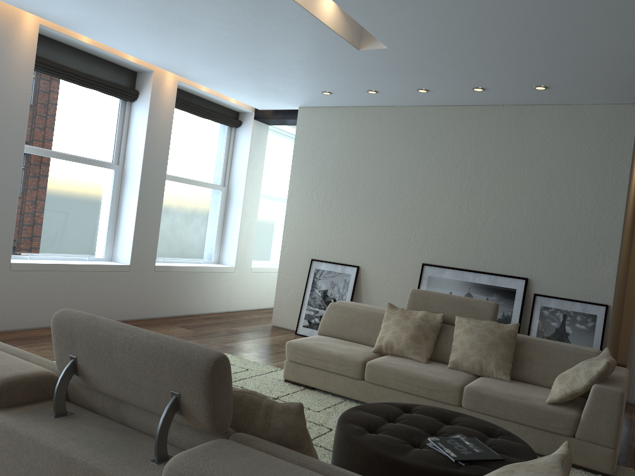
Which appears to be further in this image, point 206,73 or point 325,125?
point 325,125

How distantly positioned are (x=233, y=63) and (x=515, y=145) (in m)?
3.16

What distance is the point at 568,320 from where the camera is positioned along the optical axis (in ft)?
18.6

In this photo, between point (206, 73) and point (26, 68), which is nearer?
point (26, 68)

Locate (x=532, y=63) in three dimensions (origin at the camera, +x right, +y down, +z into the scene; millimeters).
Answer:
(1827, -1486, 4749)

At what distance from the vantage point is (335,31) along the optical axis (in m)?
4.61

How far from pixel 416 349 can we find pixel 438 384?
20.0 inches

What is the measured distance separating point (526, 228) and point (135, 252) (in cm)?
448

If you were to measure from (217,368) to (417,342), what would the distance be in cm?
321

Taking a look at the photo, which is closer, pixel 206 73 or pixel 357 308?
pixel 357 308

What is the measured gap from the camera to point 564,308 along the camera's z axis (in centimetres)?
571

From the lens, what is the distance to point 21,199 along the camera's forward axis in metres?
5.78

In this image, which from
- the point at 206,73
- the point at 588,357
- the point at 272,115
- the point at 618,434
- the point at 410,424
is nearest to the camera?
the point at 410,424

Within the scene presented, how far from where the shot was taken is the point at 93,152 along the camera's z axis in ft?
21.3

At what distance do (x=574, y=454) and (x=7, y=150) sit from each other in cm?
536

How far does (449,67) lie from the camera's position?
512 cm

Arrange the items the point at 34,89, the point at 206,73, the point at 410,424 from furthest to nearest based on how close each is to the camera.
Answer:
1. the point at 206,73
2. the point at 34,89
3. the point at 410,424

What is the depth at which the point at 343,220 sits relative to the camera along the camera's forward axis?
712cm

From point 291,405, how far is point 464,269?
4893 millimetres

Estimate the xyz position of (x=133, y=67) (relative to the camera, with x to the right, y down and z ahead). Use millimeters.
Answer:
(-2168, -2008, 6586)

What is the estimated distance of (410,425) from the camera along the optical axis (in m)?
3.07

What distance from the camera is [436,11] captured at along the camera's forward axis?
3945 millimetres

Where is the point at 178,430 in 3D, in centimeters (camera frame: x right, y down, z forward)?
(-45, 63, 182)
